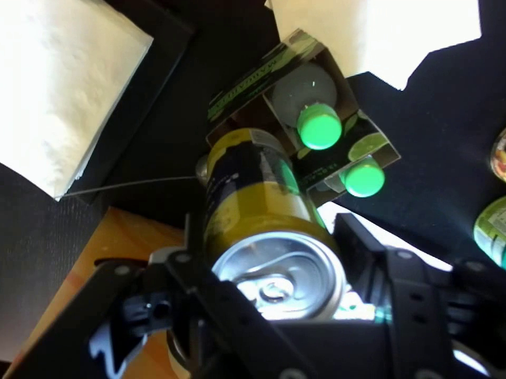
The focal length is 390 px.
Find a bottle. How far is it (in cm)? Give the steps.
Pixel: (304, 91)
Endpoints: (286, 125), (336, 92)
Apparent span = √((336 − 286)² + (125 − 92)²) = 60 px
Physical span ≈ 4.0 cm
Distance from the camera = focal length × physical span / apparent span = 390 × 4.0 / 60 = 26.0 cm
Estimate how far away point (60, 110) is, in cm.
33.4
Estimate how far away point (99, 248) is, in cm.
39.3
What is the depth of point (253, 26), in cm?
37.3
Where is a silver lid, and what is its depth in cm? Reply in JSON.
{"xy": [283, 269], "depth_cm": 15.4}
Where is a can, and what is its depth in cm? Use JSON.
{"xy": [269, 242], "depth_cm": 15.0}
